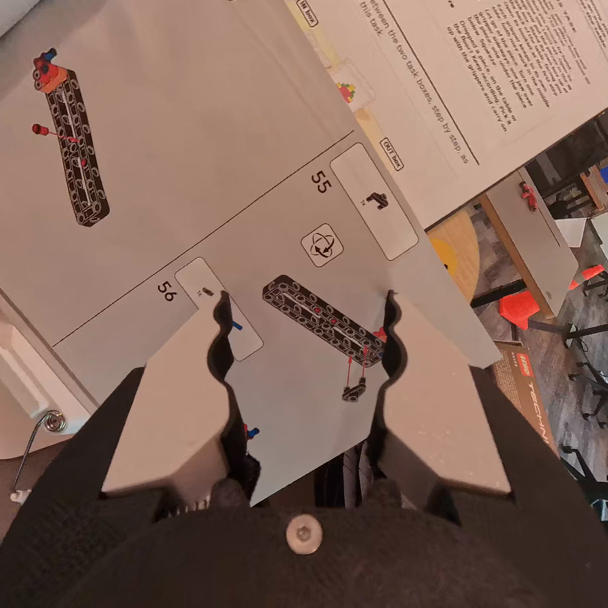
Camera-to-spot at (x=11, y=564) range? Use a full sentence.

Along the camera's viewing axis, the spot at (x=11, y=564) is 4.7 centimeters out.

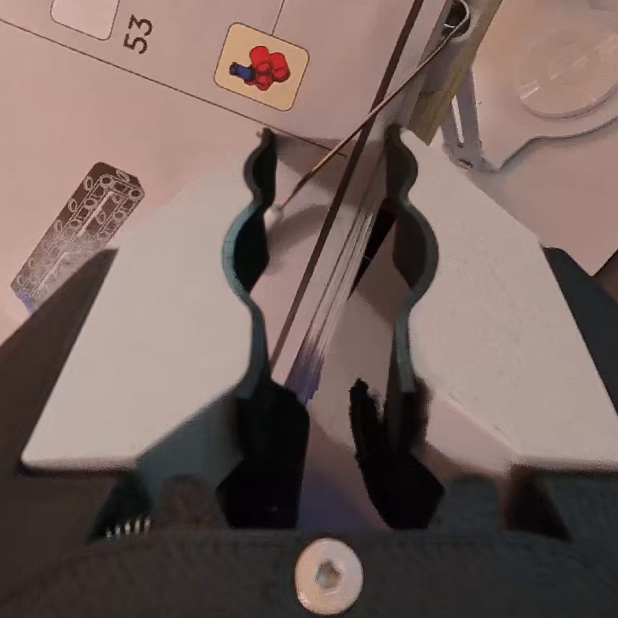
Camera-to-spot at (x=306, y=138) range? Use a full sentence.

Along the camera's viewing axis, the spot at (x=306, y=138) is 14.1 centimeters out.

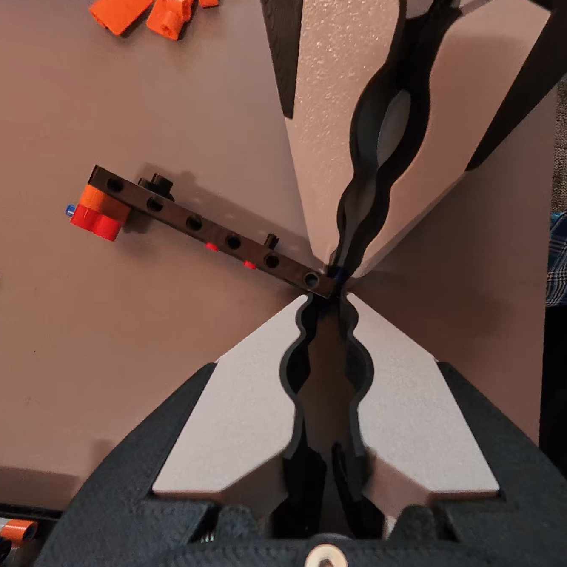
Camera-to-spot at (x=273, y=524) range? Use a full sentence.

Along the camera's viewing axis, the spot at (x=273, y=524) is 12.9 centimeters out.

